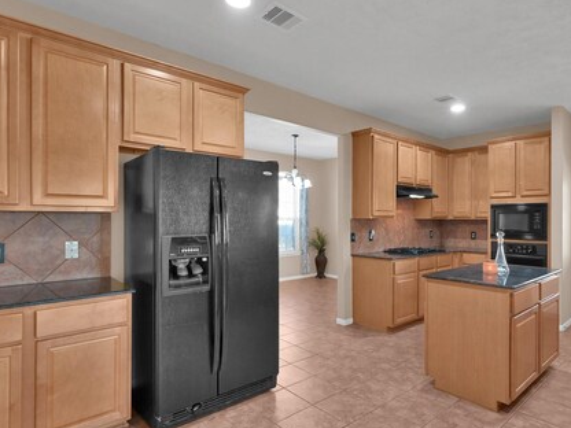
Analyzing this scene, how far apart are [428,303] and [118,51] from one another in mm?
2939

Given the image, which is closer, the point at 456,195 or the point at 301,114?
the point at 301,114

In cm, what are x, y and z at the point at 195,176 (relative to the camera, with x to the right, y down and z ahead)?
(-59, -25, 254)

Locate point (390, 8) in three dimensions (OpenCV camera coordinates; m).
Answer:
(0.71, -1.37, 2.43)

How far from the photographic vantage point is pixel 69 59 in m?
2.46

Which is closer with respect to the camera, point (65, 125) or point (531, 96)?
point (65, 125)

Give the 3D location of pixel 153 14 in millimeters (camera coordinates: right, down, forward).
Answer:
(-896, -1377, 2670)

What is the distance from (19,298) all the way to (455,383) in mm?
2965

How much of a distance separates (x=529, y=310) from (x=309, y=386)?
1824 mm

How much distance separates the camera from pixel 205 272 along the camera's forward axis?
2606 mm

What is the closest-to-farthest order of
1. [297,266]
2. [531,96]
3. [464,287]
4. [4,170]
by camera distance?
[4,170] < [464,287] < [531,96] < [297,266]

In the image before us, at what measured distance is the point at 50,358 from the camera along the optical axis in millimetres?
2167

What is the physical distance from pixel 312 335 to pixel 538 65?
360cm

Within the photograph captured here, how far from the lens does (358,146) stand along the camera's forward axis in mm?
4663

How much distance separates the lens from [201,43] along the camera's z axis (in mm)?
3057

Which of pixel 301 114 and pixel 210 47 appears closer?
pixel 210 47

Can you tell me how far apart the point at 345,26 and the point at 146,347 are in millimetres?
2641

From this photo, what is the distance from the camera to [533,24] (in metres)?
2.50

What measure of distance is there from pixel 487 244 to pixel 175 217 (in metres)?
4.61

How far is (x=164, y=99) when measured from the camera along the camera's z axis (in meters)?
2.80

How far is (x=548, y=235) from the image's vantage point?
170 inches

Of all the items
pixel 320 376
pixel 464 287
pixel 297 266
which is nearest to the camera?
pixel 464 287

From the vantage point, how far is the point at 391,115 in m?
4.96
